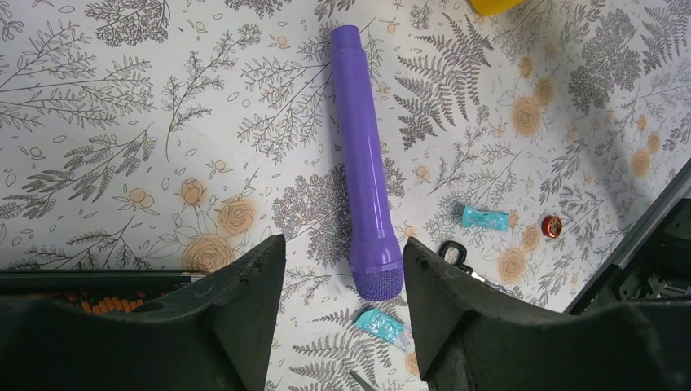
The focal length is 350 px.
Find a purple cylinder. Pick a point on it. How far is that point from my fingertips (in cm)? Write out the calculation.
Where the fingertips would meet: pixel (341, 243), depth ≈ 14.9 cm
Purple cylinder: pixel (375, 250), depth ≈ 29.1 cm
Forward = object depth − fingertip depth = 29.1 − 14.9 = 14.2 cm
Right of the fingertips ≈ 2.5 cm
Down from the fingertips ≈ 2.4 cm
Distance = √(forward² + right² + down²) = √(14.2² + 2.5² + 2.4²) = 14.6 cm
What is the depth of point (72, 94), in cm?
24.4
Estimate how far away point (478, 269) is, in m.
0.386
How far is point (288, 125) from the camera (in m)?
0.301
